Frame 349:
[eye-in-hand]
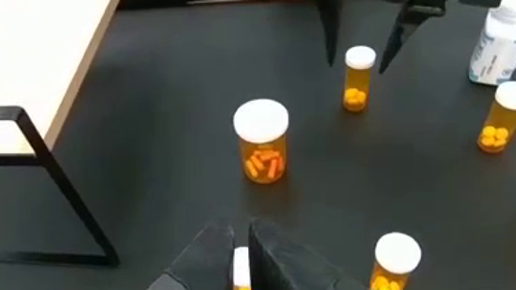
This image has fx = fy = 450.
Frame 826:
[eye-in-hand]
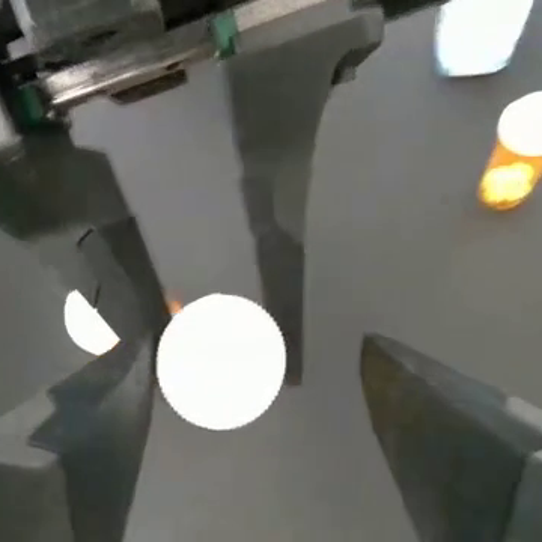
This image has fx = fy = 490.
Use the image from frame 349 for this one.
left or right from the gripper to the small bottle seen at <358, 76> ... Right.
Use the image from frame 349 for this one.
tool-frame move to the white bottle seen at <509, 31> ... Right: 26.8 centimetres, then up: 3.4 centimetres, then forward: 31.7 centimetres.
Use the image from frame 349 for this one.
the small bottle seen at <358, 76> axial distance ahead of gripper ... 32.5 centimetres.
